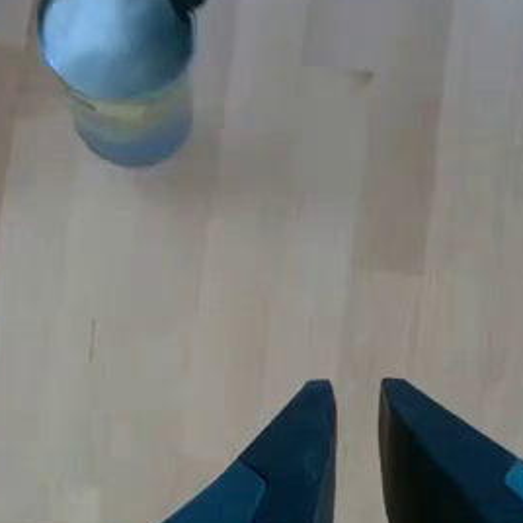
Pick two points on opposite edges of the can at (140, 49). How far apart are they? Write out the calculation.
Actual size ~ 6.1 cm
Edge pixels: (66, 84), (191, 26)
Size in the image = sqrt((191 - 66)**2 + (84 - 26)**2) = 138 px
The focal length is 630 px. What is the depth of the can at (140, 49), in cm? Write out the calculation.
Distance from the camera = focal length * actual size / size in the image = 630 * 6.1 / 138 = 27.8 cm
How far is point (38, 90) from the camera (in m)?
0.424
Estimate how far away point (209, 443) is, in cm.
40.6
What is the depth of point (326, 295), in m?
0.410
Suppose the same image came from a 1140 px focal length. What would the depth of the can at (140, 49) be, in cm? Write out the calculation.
Distance from the camera = focal length * actual size / size in the image = 1140 * 6.1 / 138 = 50.4 cm
